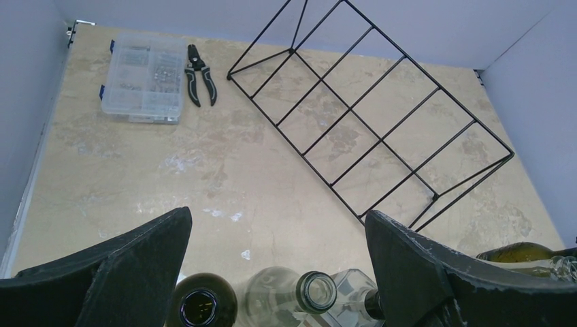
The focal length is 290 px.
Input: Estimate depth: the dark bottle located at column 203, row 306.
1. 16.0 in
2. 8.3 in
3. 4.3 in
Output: 2
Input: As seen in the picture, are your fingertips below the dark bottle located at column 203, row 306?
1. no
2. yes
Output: 1
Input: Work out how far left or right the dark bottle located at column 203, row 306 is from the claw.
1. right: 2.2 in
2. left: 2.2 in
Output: 2
